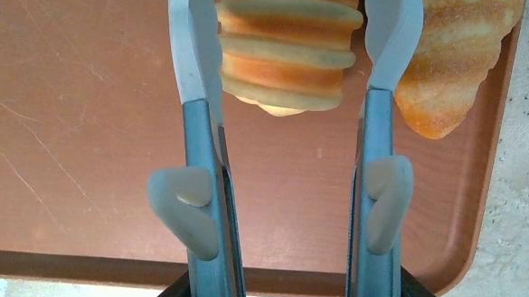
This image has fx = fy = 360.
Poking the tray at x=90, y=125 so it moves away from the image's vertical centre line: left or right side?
right
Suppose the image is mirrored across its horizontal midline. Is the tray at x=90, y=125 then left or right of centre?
left
